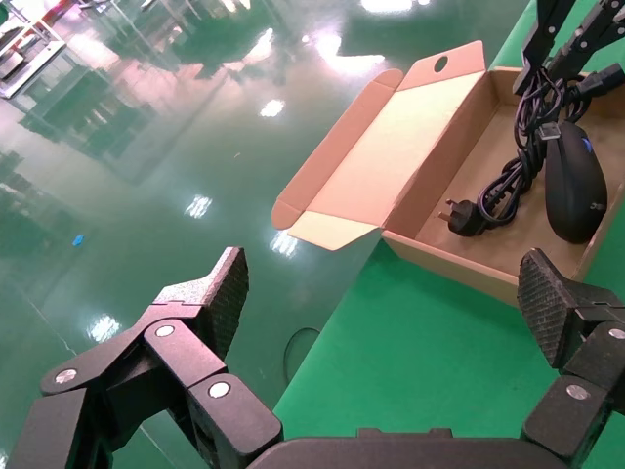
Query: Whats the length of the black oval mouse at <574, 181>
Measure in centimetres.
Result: 10.2
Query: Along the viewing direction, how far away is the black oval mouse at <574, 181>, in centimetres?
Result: 33.6
